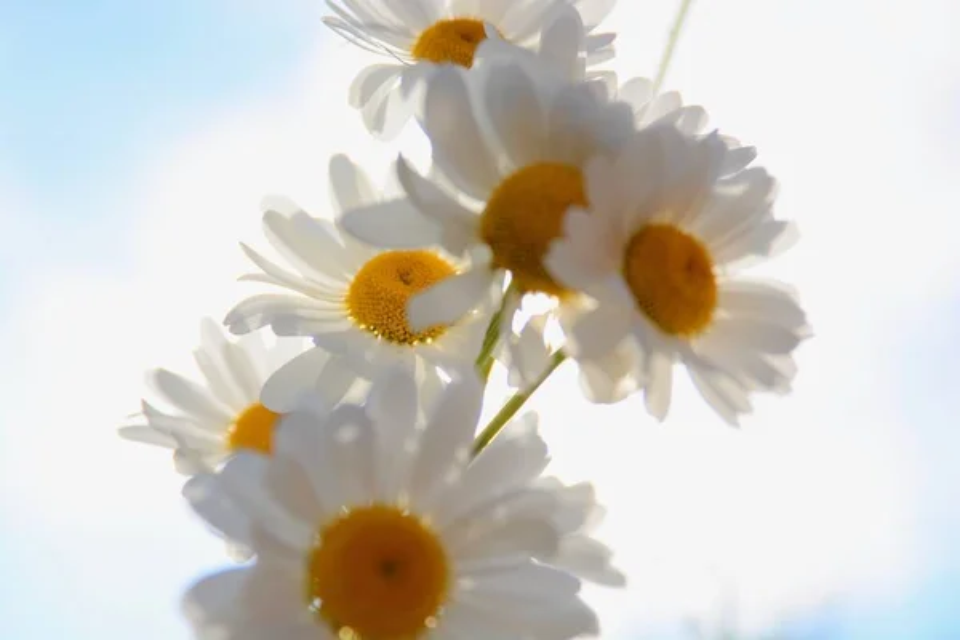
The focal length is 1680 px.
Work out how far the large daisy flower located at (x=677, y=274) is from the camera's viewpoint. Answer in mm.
Approximately 201 mm
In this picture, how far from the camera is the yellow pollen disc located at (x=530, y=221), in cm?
Approximately 20.0 cm
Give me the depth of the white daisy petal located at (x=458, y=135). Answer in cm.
Approximately 20.4 cm
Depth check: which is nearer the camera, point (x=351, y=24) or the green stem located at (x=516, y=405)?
The green stem located at (x=516, y=405)
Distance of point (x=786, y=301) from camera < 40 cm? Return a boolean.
True
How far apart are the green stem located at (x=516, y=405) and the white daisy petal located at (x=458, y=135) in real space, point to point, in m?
Approximately 0.035 m
